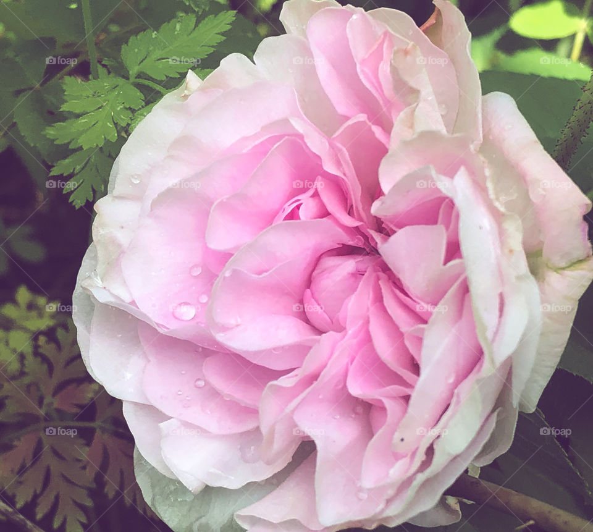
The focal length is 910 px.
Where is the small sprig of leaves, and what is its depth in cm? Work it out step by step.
Pixel: (126, 96)
Edges: (54, 174), (223, 11)
Span in pixels = √((223 − 54)² + (174 − 11)²) = 235 px
Real span ≈ 4.3 cm
Depth = focal length × real span ÷ span in pixels = 910 × 4.3 ÷ 235 = 16.7 cm
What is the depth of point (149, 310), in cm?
14.0
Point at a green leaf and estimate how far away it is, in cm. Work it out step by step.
Pixel: (175, 46)
Edges: (125, 65), (234, 17)
Span in pixels = √((234 − 125)² + (65 − 17)²) = 119 px
Real span ≈ 2.2 cm
Depth = focal length × real span ÷ span in pixels = 910 × 2.2 ÷ 119 = 16.8 cm
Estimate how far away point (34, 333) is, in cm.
19.6
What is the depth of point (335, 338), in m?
0.13
